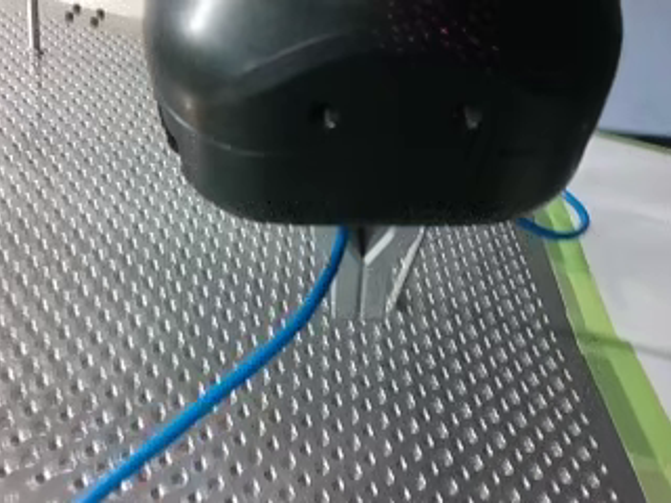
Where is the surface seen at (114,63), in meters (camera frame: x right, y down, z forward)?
(-0.247, -0.210, 0.713)

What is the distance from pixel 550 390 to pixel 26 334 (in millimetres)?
365

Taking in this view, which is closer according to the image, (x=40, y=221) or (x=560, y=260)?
(x=40, y=221)

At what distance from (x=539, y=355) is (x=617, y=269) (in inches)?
7.59

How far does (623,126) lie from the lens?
36.96 inches

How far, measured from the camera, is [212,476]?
1.151 ft

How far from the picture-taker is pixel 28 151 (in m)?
0.545

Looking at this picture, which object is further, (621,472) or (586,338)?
(586,338)

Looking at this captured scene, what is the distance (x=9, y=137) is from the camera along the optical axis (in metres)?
0.555

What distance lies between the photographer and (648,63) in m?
1.052

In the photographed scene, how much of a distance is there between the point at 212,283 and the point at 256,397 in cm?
10.7

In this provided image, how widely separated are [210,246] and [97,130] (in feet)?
0.624

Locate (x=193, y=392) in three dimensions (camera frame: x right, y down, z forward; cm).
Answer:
(-8.8, 8.8, 39.2)

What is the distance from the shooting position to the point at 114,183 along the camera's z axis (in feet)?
1.774

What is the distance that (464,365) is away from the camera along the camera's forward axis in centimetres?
47.0

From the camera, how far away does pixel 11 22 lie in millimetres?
733

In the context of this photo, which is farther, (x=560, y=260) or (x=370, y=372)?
(x=560, y=260)
